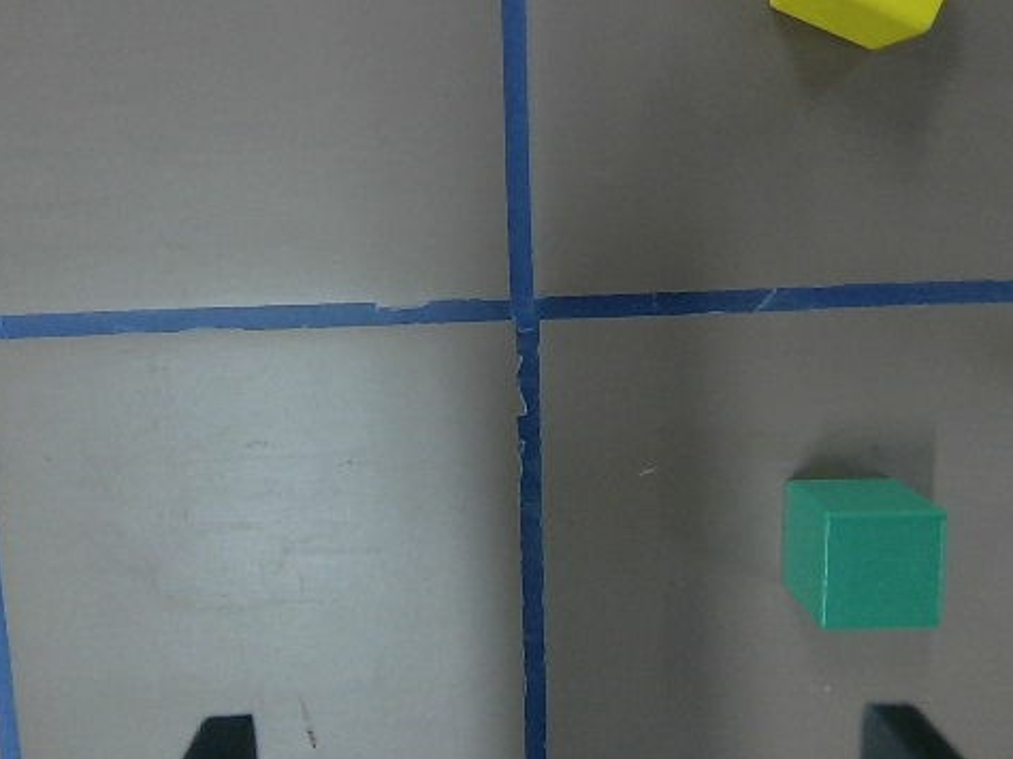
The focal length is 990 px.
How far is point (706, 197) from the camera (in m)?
0.42
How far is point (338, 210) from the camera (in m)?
0.42
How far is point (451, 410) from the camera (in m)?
0.43
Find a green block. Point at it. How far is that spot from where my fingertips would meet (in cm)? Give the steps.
Where the fingertips would meet: at (551, 730), depth ≈ 16.0 cm
Green block: at (864, 542), depth ≈ 39.2 cm
Ahead = object depth − fingertip depth = 39.2 − 16.0 = 23.2 cm
Right of the fingertips ≈ 14.2 cm
Down from the fingertips ≈ 1.0 cm
Straight-line distance = √(ahead² + right² + down²) = √(23.2² + 14.2² + 1.0²) = 27.2 cm
